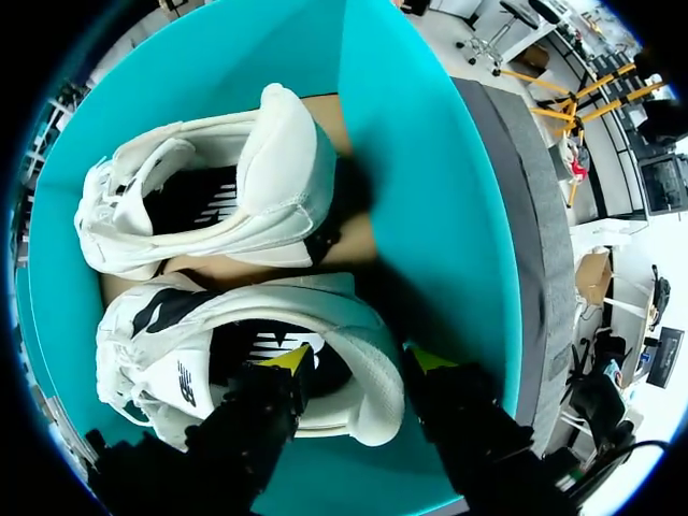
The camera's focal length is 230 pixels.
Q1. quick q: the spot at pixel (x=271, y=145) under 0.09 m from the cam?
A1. yes

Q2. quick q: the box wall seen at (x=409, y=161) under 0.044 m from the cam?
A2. no

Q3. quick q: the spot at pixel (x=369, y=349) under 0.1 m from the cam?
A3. yes

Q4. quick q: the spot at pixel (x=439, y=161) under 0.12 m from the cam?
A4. yes

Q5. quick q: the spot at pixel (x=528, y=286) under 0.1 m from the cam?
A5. no

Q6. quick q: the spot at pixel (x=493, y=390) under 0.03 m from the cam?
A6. no

